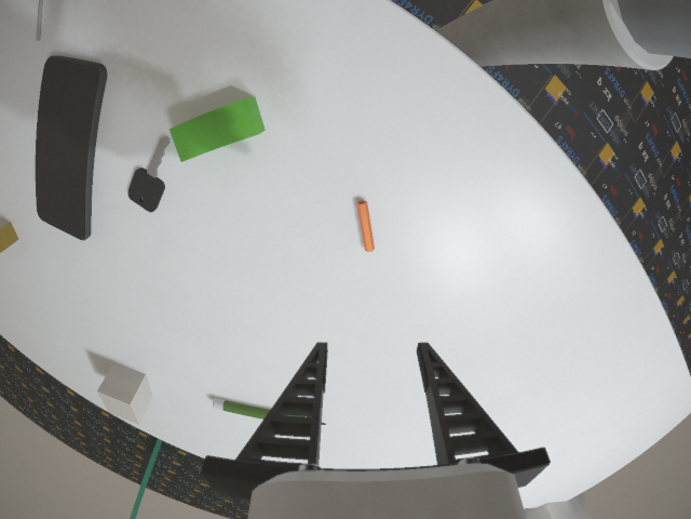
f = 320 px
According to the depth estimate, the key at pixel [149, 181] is 189 millimetres from the camera.
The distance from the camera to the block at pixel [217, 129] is 161 millimetres.
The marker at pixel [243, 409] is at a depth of 308 millimetres.
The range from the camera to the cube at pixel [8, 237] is 199 millimetres.
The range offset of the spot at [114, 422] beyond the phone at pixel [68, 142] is 1697 millimetres.
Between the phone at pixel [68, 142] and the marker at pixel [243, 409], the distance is 299 millimetres.
